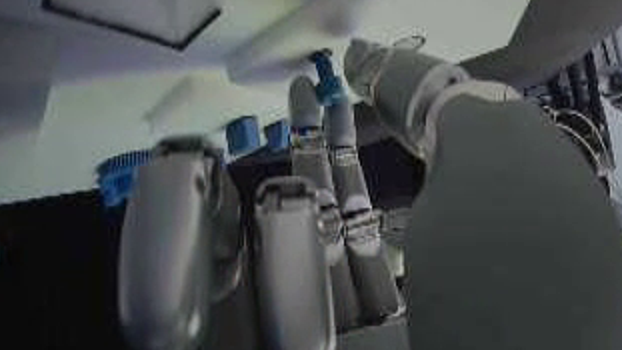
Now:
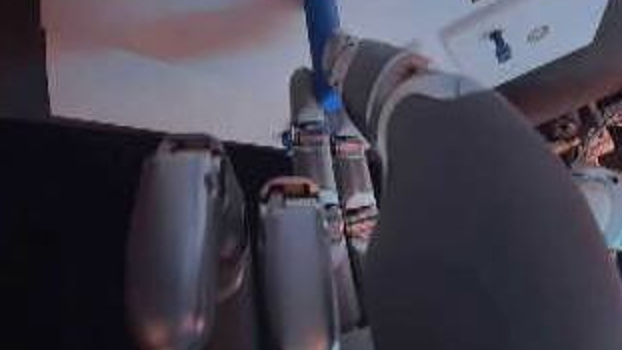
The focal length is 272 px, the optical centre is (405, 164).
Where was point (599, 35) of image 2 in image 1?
[517, 35]
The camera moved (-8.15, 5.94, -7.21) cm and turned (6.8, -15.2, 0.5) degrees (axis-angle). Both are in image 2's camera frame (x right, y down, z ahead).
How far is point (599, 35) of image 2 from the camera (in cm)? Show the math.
Same point in image 1: (517, 35)
Lens distortion: too large to triangulate
Depth ~ 27.1 cm
